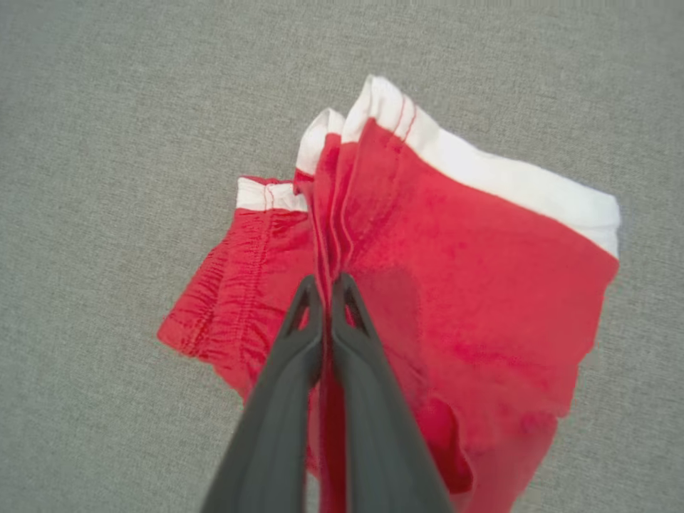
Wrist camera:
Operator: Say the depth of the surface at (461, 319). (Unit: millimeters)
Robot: Maybe 171 mm.
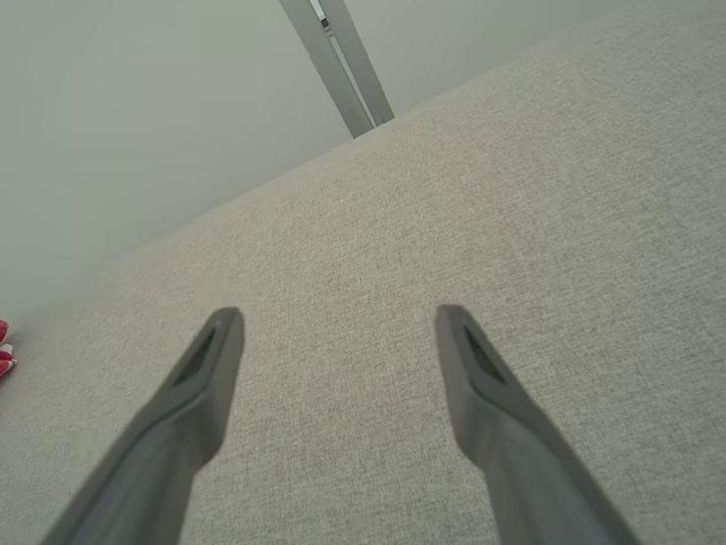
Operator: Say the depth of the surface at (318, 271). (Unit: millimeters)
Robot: Maybe 324 mm.
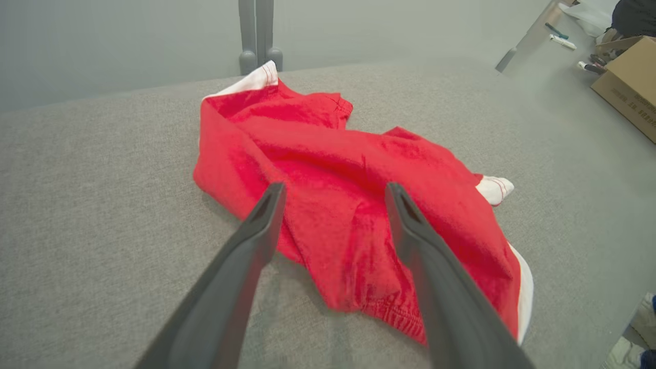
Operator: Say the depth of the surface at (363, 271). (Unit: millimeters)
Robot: Maybe 169 mm.
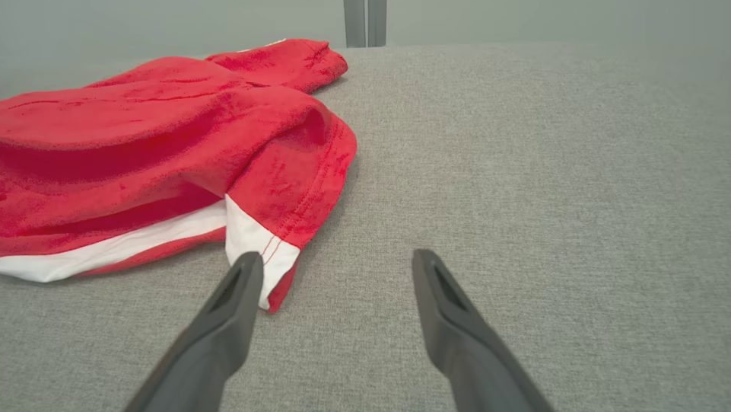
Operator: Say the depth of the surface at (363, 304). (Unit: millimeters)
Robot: Maybe 204 mm.
